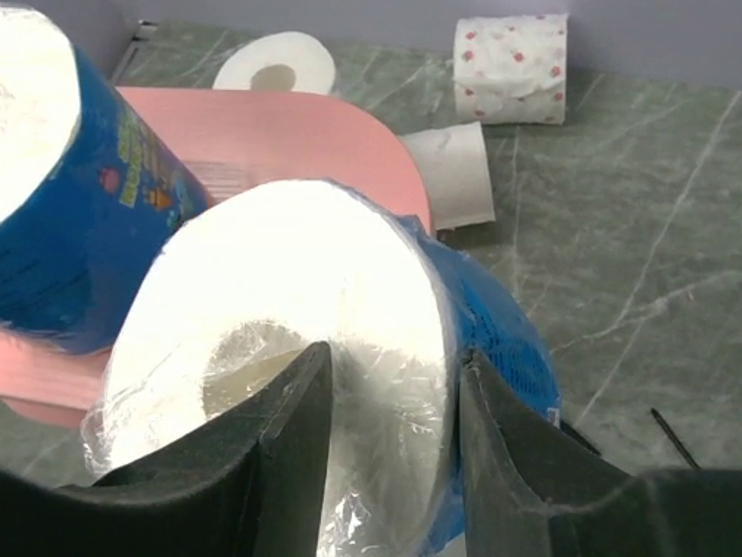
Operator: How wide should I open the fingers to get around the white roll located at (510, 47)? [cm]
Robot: 11.4 centimetres
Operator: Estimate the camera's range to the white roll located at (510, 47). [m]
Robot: 0.653 metres
